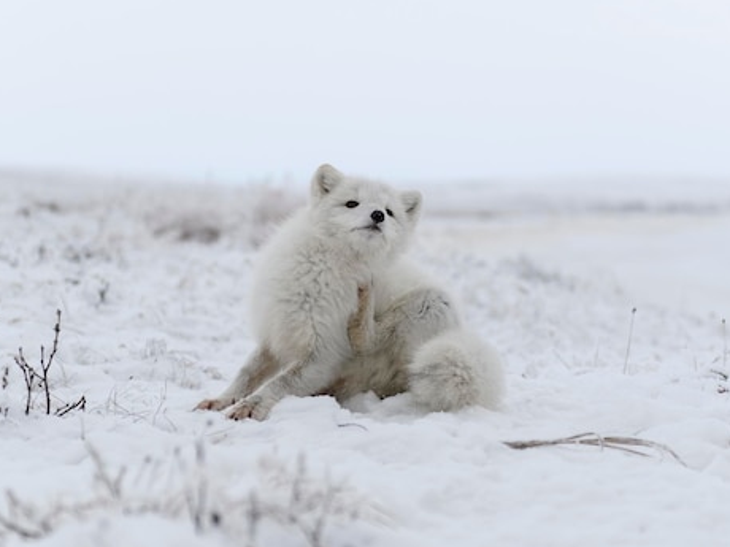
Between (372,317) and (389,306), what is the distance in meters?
0.28

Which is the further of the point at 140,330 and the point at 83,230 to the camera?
the point at 83,230

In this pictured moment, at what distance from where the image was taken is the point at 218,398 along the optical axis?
548 cm

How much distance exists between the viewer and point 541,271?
15.2 meters

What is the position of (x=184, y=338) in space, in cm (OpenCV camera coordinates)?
(-187, 67, 862)

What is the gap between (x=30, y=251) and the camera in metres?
11.8

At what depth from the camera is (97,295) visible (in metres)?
9.65

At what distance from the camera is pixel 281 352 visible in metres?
5.64

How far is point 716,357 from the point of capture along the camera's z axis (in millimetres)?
7584

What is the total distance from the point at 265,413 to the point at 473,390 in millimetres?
1297

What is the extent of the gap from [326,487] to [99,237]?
11.1 m

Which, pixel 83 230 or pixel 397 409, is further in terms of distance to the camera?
pixel 83 230

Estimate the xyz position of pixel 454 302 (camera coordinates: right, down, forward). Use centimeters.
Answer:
(63, 20, 589)

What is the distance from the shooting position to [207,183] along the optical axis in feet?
65.0

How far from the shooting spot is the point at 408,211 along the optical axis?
6.24m

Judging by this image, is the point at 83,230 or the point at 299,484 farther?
the point at 83,230

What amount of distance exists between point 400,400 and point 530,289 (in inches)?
323

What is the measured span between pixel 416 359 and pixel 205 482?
2893 mm

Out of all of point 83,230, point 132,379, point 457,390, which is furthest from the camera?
point 83,230

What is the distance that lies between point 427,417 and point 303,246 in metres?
1.57

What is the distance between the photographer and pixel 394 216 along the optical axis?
19.5 ft

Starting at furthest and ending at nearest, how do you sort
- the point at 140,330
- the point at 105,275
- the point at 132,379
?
the point at 105,275, the point at 140,330, the point at 132,379

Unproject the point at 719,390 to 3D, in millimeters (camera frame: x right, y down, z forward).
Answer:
(2506, 830, 5902)
